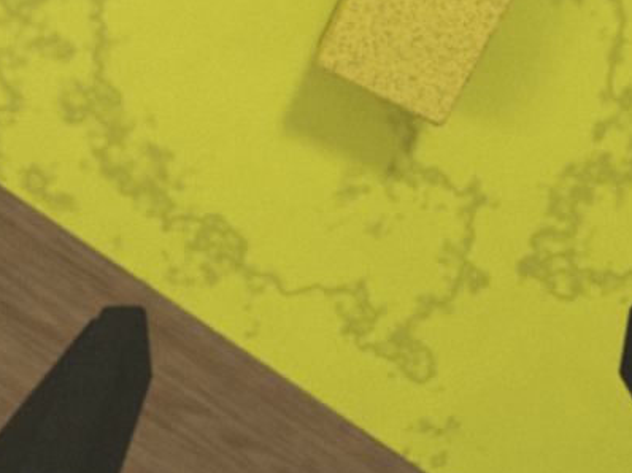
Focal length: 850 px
Find the distance between point (523, 373) and the camera. Use mm. -> 474 millimetres
Quick check: how far is point (523, 373) from point (108, 227)? Use mm. -> 238 millimetres
How far off is point (51, 138) from whoever took this picture? Use mm. -> 419 millimetres
